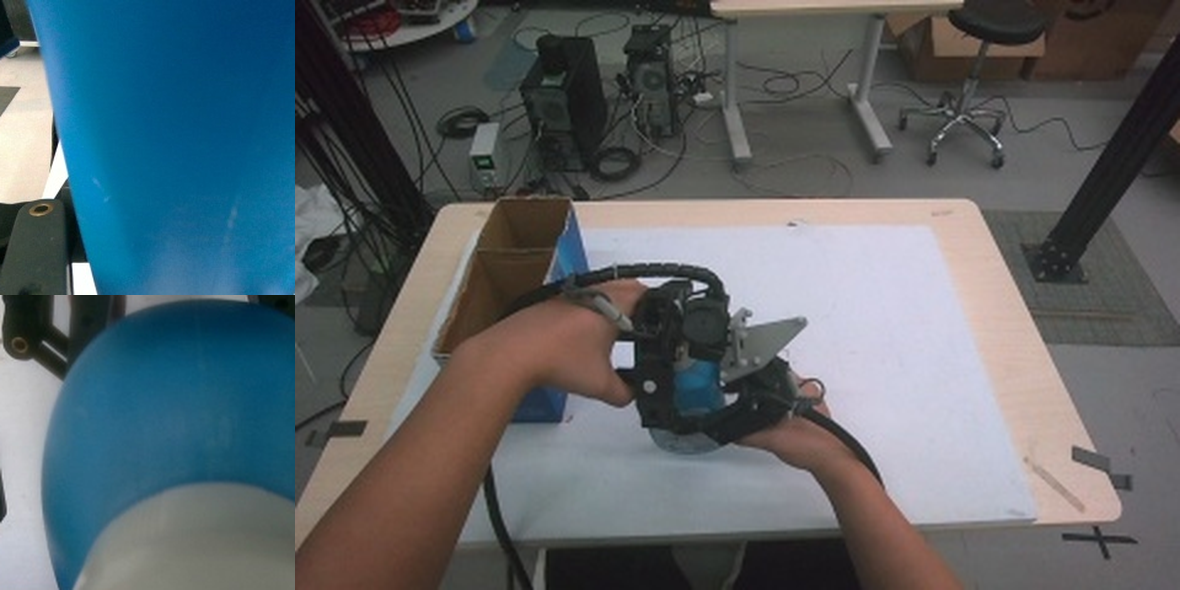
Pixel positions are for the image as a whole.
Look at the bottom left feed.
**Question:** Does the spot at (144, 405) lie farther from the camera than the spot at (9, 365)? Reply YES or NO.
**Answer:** NO

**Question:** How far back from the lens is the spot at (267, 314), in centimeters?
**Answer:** 7.9 cm

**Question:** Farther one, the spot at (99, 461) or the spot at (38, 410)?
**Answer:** the spot at (38, 410)

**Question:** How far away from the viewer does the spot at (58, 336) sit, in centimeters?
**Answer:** 11.9 cm

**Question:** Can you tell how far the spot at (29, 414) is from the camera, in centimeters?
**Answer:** 27.4 cm

